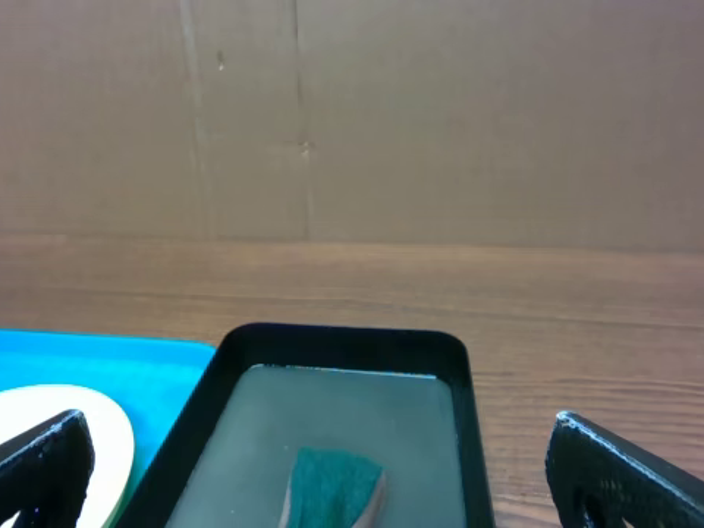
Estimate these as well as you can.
Input: Between pixel <305, 495> and pixel <68, 477>, which is at greater depth?
Output: Farther: pixel <305, 495>
Input: Not the pixel distance, the real one: how far is pixel <527, 442> from pixel <13, 245>? [cm]
Output: Around 71.7 cm, point to point.
Input: How far would I have to move to get from pixel <489, 495> to pixel <198, 421> in a straight line? [cm]
Output: Somewhere around 18.8 cm.
Input: Find the distance between pixel <305, 495> and pixel <508, 204>. [cm]
Output: I'd say 44.8 cm.
